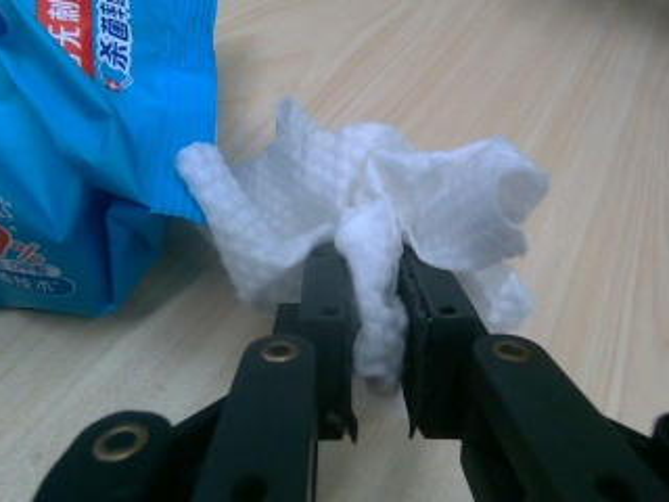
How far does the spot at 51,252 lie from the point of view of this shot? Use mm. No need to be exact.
Depth: 84 millimetres.
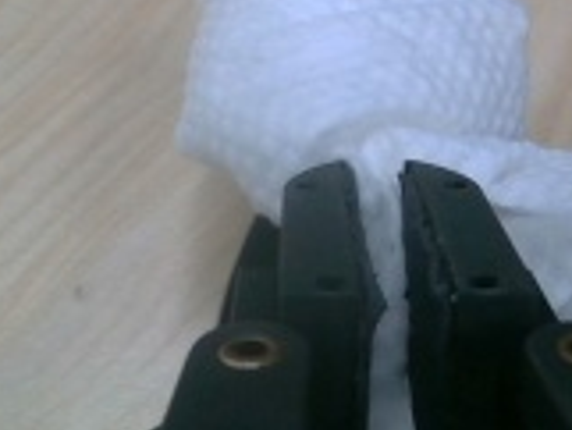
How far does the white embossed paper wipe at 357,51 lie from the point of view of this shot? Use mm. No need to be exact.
Depth: 103 millimetres.
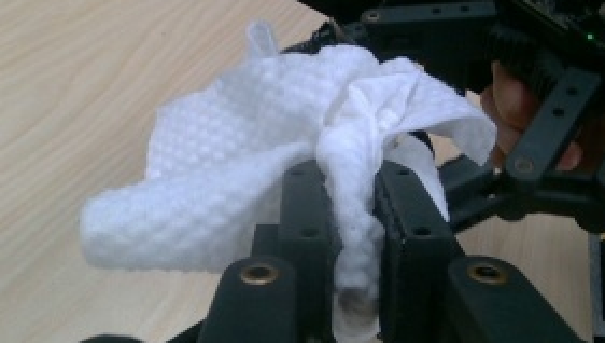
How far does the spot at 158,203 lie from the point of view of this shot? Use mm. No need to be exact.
Depth: 109 millimetres.
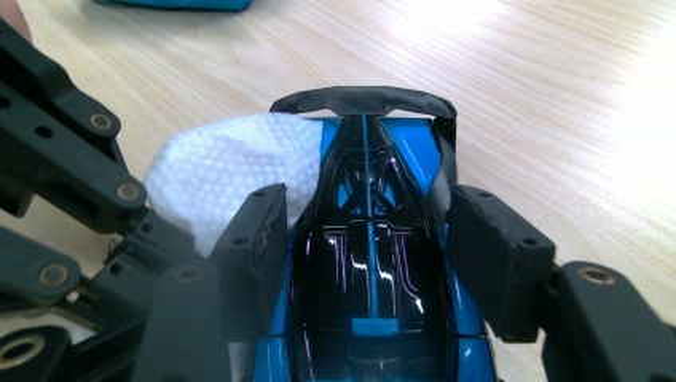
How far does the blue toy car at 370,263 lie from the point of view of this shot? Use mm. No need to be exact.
Depth: 91 millimetres.
